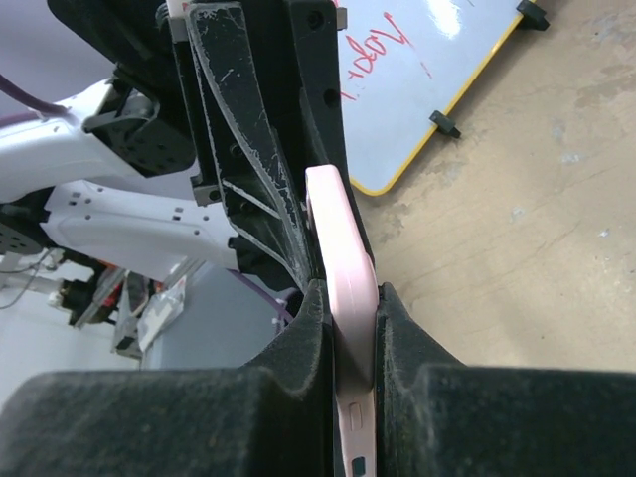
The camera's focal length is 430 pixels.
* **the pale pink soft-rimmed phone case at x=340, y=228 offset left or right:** Left: 0.5 cm.
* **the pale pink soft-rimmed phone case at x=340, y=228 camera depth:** 12.5 cm.
